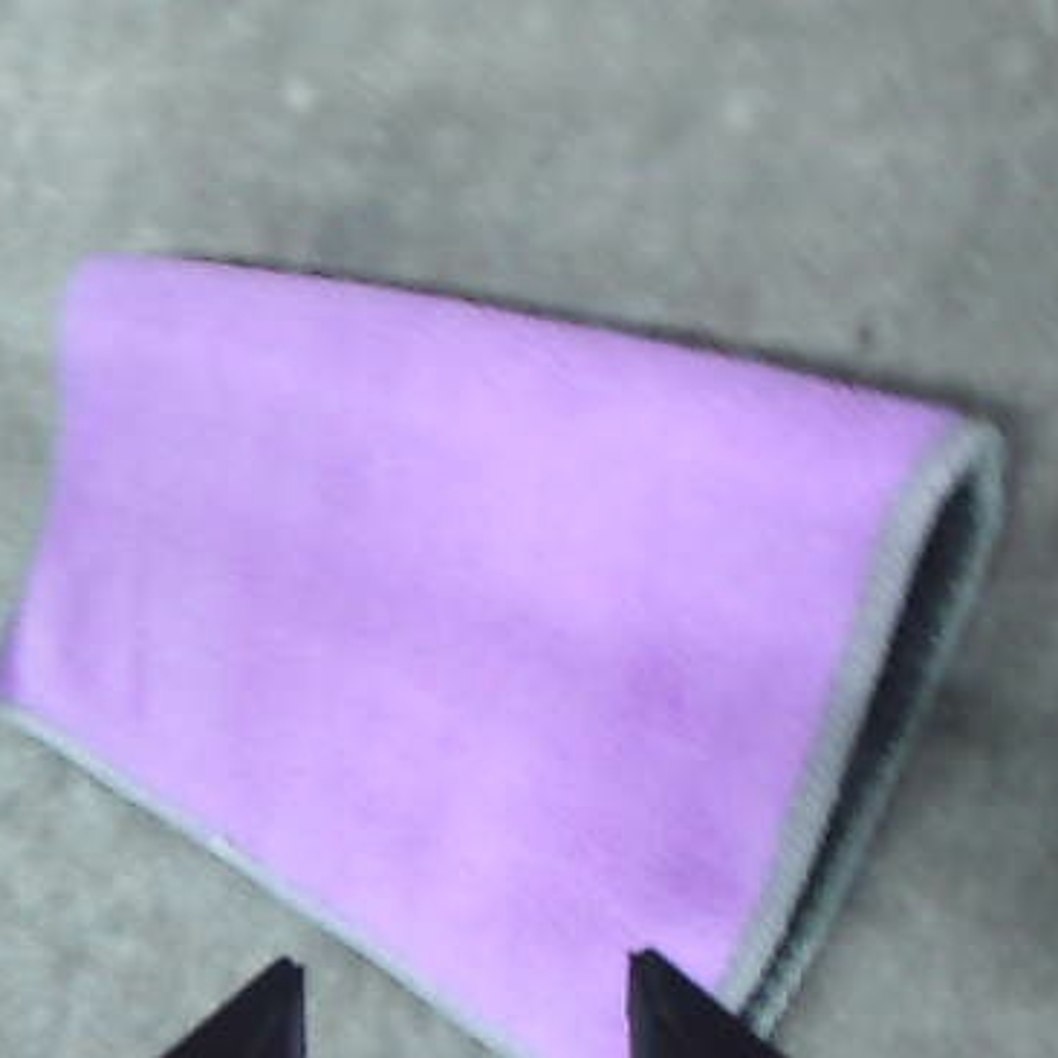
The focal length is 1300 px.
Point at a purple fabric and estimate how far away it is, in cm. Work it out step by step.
Location: (452, 605)
Edges: (298, 899), (528, 318)
Size in the image = √((528 − 298)² + (899 − 318)²) = 625 px
Physical size ≈ 12.6 cm
Depth = focal length × physical size ÷ size in the image = 1300 × 12.6 ÷ 625 = 26.2 cm
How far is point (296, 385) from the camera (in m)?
0.27
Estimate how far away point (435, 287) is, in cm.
28.2
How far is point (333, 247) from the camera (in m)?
0.30
